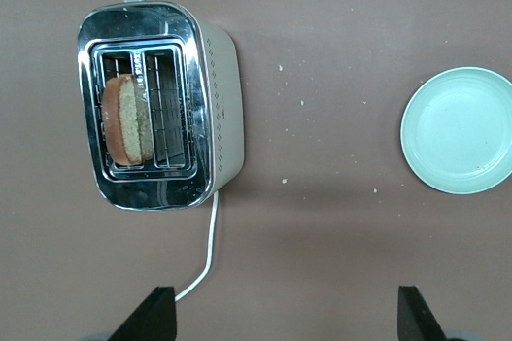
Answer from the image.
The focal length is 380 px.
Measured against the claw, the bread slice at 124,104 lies left.
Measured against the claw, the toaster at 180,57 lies left.
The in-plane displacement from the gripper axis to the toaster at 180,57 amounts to 14 cm left and 15 cm up.
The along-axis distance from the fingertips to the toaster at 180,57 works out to 28 cm.
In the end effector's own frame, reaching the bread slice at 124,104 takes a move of 20 cm left, 9 cm up and 26 cm forward.
